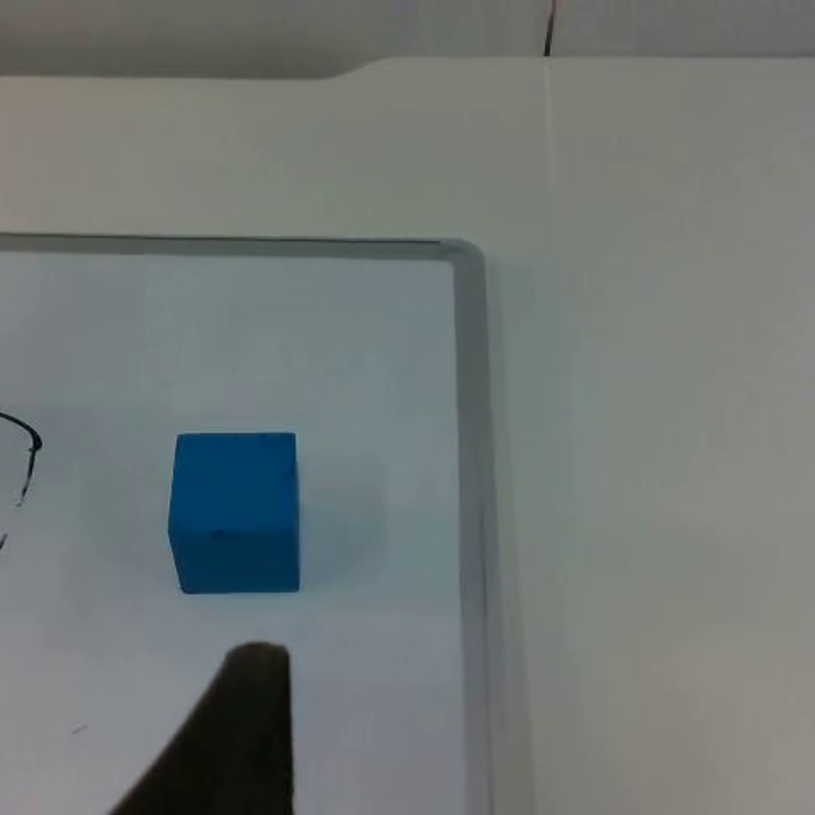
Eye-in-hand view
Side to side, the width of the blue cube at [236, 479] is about 4.9 cm.
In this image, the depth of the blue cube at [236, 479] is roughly 40.3 cm.
